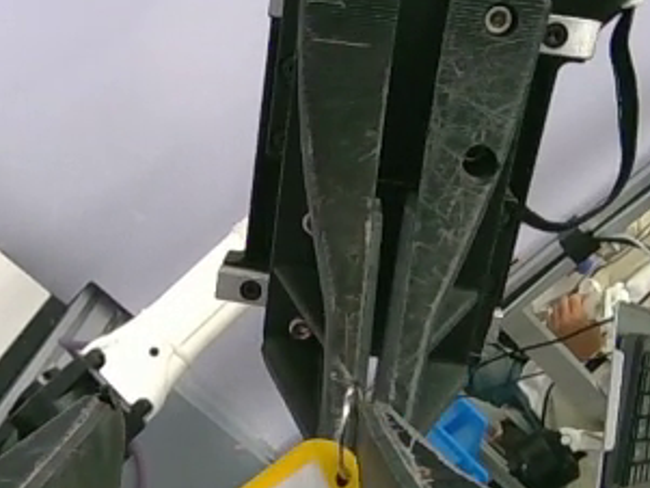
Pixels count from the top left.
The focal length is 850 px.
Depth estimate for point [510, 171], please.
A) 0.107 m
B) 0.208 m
B)
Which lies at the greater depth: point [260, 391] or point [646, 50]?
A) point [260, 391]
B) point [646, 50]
A)
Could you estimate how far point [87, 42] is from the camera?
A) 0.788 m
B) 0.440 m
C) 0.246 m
A)
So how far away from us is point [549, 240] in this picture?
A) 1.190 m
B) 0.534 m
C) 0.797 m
C)
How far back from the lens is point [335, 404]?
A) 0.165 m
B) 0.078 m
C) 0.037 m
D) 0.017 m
A)
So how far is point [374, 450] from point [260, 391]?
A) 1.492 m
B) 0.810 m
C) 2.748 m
B)
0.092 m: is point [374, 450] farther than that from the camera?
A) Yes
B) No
A)
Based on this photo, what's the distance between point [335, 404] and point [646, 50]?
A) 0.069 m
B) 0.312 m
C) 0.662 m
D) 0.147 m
C)
